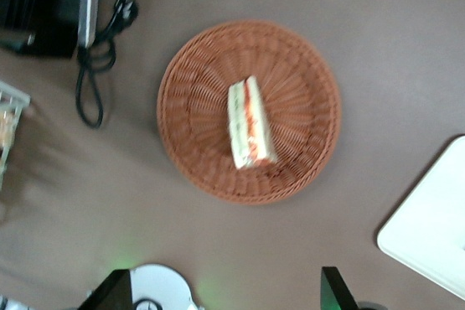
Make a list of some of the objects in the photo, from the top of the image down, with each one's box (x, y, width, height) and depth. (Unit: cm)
- brown wicker basket: [158, 20, 183, 184], 54.8 cm
- wrapped sandwich: [228, 75, 49, 94], 47.4 cm

